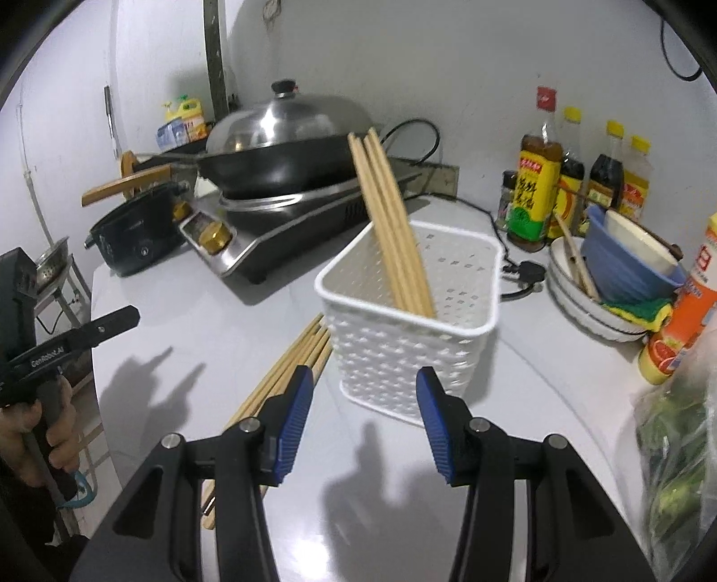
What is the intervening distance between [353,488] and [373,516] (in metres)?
0.027

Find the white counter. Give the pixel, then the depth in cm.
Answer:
[287, 313], 30.8 cm

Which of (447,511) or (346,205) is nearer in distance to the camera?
(447,511)

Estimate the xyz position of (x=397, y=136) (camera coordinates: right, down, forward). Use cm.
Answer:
(7.9, -37.3, 54.3)

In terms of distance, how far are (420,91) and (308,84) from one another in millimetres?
359

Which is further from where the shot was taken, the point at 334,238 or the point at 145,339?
the point at 334,238

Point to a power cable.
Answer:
[520,273]

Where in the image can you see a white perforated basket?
[407, 354]

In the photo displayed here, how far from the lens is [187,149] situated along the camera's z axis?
732mm

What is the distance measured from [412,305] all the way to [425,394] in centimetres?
9.5

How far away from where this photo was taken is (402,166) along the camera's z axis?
0.475 metres

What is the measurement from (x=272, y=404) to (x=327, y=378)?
0.499ft

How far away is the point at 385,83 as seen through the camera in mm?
476

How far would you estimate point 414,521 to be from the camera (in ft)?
0.458

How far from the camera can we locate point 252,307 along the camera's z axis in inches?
12.64

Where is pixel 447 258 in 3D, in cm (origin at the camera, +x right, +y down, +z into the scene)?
(6.6, -3.3, 20.6)

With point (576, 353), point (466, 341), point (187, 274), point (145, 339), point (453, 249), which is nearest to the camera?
point (466, 341)

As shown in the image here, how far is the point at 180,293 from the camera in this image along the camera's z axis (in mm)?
357

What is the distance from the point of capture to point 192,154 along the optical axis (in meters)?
0.760

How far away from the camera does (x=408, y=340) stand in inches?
5.53
